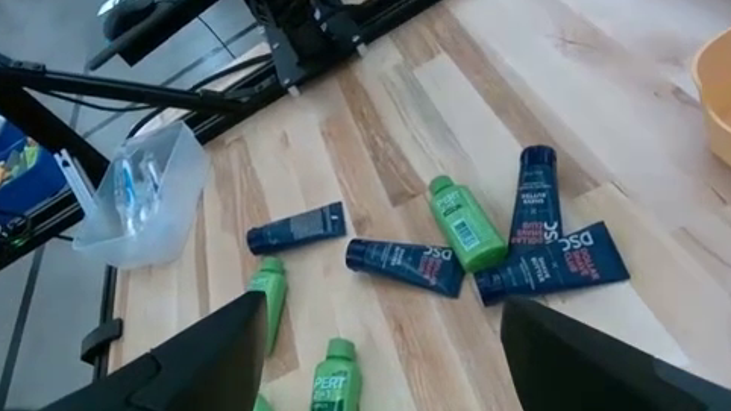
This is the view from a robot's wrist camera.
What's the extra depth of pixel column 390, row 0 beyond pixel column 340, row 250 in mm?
215
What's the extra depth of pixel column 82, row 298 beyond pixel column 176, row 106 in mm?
1399
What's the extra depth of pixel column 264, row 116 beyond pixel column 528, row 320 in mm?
601
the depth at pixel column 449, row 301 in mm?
405
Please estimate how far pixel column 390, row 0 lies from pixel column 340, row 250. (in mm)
397
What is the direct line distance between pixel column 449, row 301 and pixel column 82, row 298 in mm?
2137
